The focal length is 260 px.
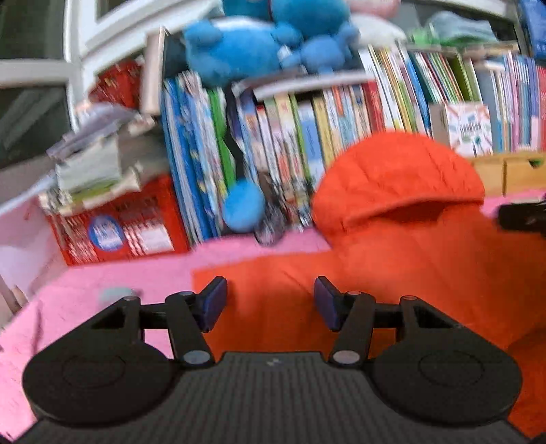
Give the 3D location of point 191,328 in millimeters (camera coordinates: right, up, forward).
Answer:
(-26, -35, 74)

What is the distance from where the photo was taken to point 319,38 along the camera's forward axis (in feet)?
1.152

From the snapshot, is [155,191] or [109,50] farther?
[109,50]

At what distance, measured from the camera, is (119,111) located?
326 millimetres

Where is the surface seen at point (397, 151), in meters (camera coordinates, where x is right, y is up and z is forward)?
(0.186, 0.104, 0.337)

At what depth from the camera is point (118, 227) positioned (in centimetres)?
42.2

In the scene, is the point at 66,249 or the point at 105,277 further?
the point at 66,249

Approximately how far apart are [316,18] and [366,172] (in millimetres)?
276

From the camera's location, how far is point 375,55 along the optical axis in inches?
14.97

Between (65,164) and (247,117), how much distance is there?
36.7 centimetres

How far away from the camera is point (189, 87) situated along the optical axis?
1.158 ft

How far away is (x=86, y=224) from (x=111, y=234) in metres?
0.070

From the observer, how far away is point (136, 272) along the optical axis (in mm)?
385

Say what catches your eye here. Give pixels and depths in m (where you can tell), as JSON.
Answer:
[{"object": "orange hooded puffer jacket", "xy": [403, 245]}, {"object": "pink towel", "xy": [113, 276], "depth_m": 0.378}, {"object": "red crate", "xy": [116, 225], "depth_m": 0.422}]

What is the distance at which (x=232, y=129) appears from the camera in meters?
0.395

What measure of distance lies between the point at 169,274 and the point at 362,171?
325 mm

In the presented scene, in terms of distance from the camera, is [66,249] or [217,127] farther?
[66,249]

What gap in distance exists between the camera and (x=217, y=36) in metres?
0.319
